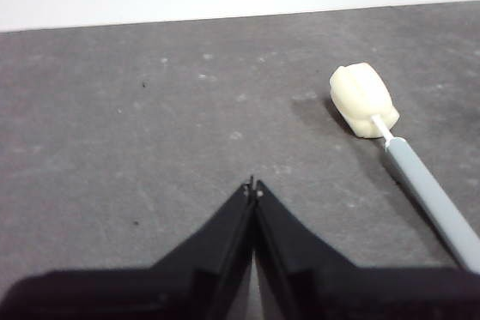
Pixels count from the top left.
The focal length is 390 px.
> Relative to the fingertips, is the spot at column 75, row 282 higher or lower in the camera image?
lower
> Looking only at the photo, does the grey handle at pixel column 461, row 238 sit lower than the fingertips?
yes
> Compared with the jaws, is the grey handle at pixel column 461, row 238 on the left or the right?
right
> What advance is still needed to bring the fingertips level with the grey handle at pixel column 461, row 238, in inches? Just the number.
4.1
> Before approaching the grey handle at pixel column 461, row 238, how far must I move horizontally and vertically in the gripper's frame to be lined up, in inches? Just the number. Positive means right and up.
5.6, -3.9
